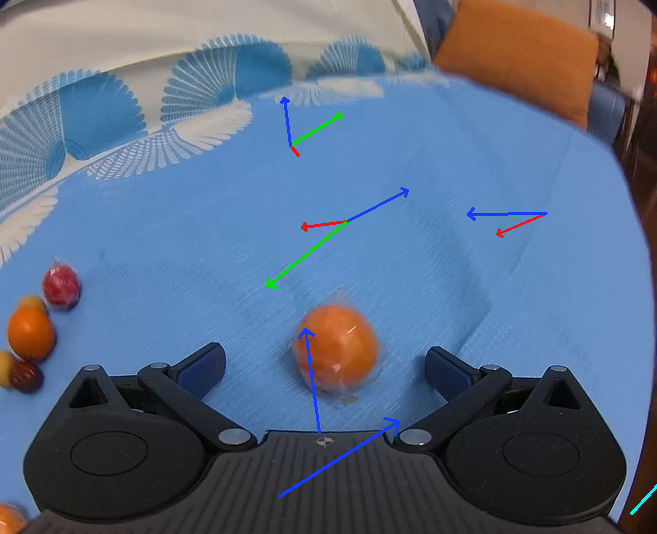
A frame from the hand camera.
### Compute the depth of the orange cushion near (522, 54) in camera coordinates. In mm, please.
593 mm

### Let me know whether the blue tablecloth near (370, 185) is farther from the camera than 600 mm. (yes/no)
no

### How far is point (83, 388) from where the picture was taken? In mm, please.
65 mm

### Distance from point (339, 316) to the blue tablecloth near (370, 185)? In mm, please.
148 mm

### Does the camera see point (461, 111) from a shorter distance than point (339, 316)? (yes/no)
no

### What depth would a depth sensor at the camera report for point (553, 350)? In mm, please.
124 mm

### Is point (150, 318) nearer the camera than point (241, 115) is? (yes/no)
yes

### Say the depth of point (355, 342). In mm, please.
119 mm

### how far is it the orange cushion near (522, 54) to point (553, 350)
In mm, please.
959 mm

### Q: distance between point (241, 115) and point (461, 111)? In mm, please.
353 mm

